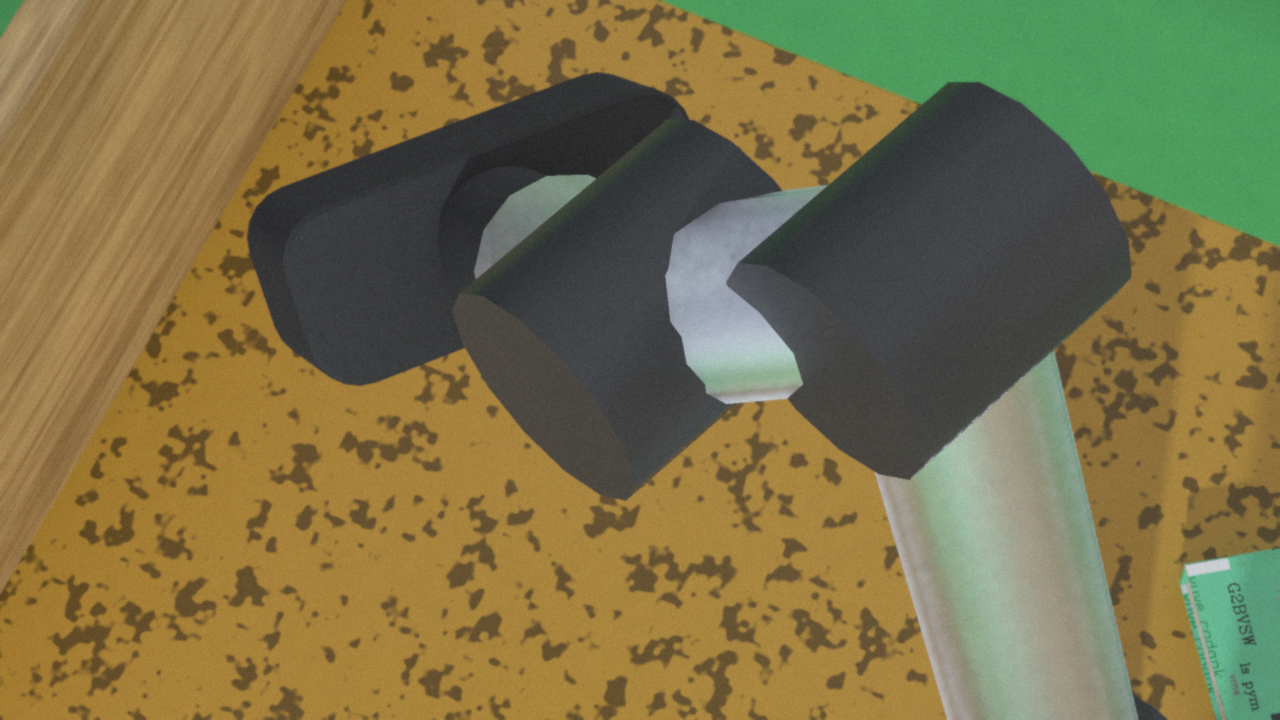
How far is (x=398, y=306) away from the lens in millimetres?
1163

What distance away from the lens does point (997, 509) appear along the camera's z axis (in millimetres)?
1037

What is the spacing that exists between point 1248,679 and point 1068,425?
39.8 centimetres

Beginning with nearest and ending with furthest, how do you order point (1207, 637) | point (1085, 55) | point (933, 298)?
point (933, 298) < point (1207, 637) < point (1085, 55)

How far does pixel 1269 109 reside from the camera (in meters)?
2.598

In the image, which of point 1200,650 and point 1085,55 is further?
point 1085,55

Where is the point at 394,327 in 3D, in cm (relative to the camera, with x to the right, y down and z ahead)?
(-7.3, -1.0, 116.4)

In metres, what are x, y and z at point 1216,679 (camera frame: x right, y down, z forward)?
(0.209, 0.116, 1.420)

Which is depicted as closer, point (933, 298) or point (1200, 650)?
point (933, 298)

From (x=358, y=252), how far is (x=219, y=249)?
0.371 metres

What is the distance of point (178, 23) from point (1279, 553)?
1.464 feet

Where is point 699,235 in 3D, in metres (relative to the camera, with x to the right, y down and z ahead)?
(0.015, -0.032, 1.017)

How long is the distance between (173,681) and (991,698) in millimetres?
431

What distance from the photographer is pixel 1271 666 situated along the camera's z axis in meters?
1.422

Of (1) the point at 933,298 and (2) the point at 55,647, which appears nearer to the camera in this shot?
(1) the point at 933,298

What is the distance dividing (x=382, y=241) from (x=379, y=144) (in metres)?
0.385

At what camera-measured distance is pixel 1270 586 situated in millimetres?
1436

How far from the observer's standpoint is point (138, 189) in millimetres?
1422

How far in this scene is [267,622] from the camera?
144.9cm

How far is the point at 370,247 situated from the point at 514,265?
0.138m

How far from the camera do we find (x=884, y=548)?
1.462 metres

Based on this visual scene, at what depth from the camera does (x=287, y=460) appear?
1478 millimetres

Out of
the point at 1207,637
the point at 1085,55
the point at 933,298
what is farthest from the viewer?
the point at 1085,55
